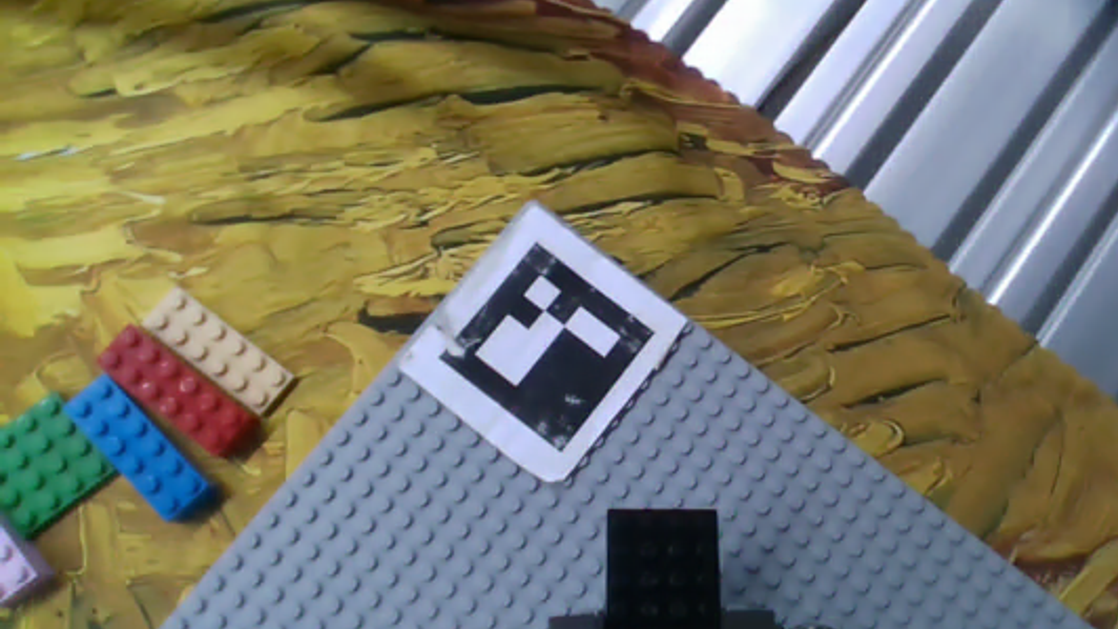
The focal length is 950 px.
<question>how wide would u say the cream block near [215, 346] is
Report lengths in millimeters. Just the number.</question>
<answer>17</answer>
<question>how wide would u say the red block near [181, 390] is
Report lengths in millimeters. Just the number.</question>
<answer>16</answer>
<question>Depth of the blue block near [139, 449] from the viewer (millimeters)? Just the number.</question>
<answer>285</answer>
